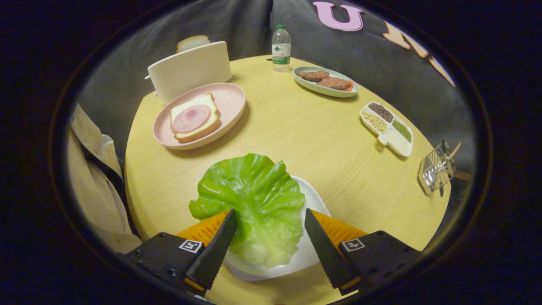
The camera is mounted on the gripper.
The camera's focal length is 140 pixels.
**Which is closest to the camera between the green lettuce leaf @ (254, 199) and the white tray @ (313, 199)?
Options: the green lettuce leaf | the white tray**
the green lettuce leaf

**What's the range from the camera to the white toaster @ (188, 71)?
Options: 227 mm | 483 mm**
227 mm

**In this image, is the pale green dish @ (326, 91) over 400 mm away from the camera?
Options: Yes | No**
No

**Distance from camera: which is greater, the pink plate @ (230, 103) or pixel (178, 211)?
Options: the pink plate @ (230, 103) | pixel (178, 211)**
the pink plate @ (230, 103)

